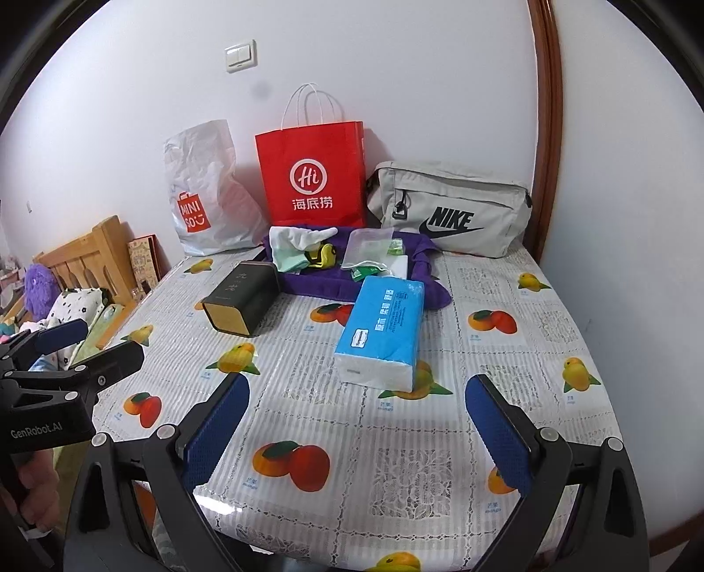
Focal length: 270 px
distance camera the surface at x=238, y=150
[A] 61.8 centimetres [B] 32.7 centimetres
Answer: [A]
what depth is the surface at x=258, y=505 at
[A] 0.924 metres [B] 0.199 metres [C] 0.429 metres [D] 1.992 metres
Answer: [B]
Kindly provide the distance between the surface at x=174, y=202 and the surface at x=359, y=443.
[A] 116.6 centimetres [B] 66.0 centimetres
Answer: [B]
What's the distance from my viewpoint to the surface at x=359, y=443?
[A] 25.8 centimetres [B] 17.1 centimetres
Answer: [A]
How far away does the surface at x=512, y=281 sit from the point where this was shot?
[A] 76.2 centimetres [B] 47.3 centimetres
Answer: [B]
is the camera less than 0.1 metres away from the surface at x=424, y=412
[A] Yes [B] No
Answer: [B]
